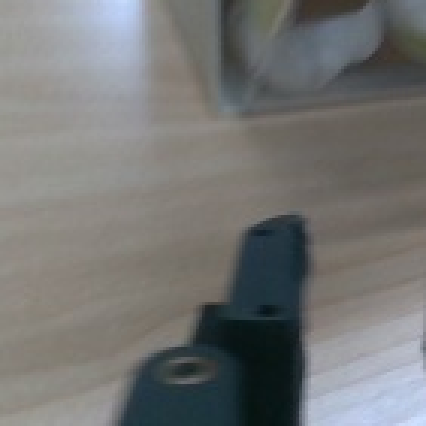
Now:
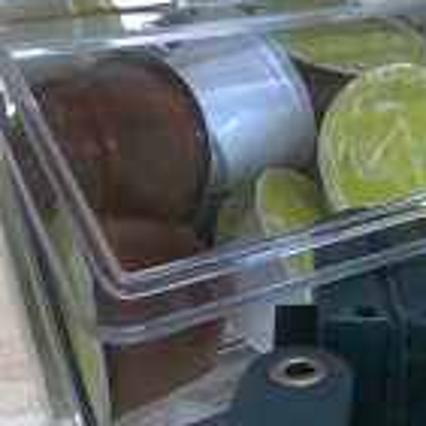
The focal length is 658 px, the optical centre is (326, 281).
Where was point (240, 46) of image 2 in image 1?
out of view
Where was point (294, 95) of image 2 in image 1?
out of view
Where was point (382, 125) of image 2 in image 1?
out of view
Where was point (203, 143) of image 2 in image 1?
out of view
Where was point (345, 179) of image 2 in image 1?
out of view
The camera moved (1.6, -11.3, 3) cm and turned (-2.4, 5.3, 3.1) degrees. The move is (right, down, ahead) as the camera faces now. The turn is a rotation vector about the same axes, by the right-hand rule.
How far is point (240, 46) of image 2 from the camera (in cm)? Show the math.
Match in image 1: out of view, so can't triangulate
Depth ~ 17.6 cm
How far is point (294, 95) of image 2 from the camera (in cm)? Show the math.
Match in image 1: out of view, so can't triangulate
Depth ~ 17.7 cm
